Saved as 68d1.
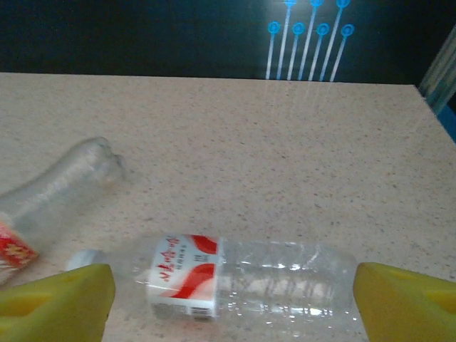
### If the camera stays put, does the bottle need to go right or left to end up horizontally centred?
right

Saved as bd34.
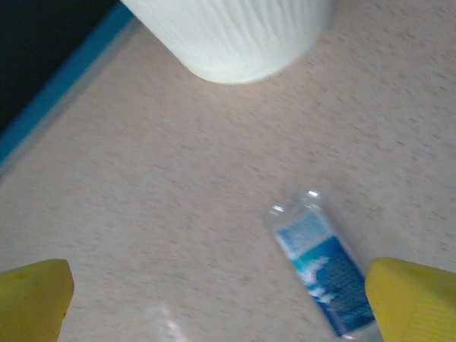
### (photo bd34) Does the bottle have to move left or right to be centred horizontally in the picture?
left

